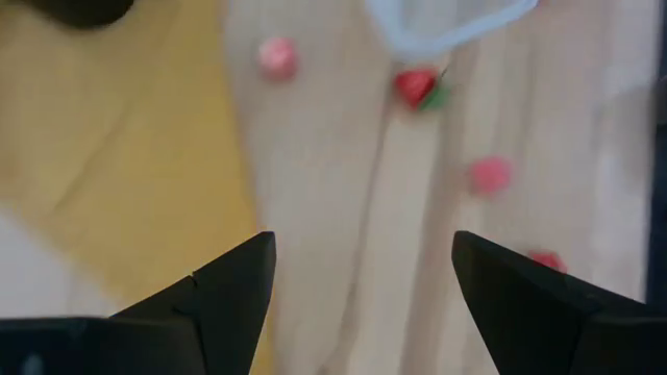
Query: Which way do you tap the pink round toy fruit seen at 278,58, right or left in this view, to close the gap between it and the red strawberry seen at 415,82?
Result: right
Query: After turning the image a quarter turn counterclockwise, would the pink round toy fruit seen at 278,58 sit below or above the red strawberry seen at 415,82?
Result: below
